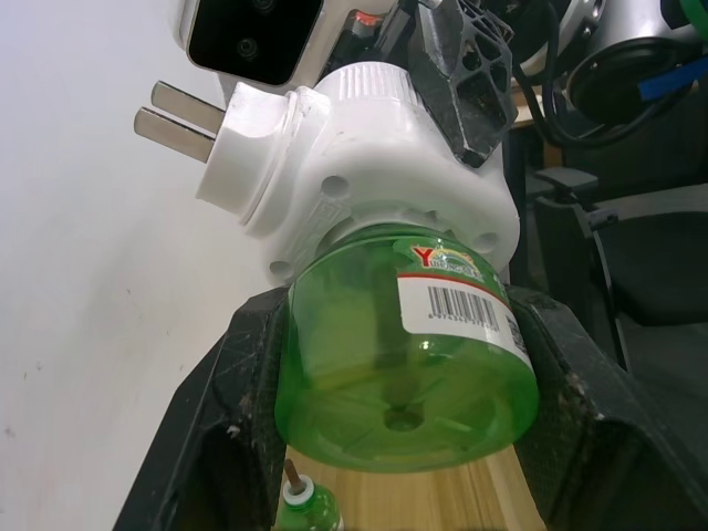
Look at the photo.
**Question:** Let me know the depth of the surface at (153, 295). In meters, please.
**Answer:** Estimated at 0.360 meters.

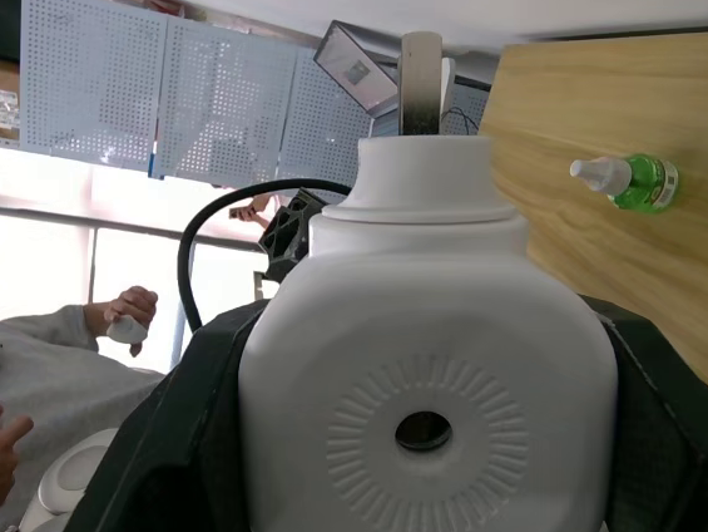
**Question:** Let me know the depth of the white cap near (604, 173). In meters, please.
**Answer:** Estimated at 0.357 meters.

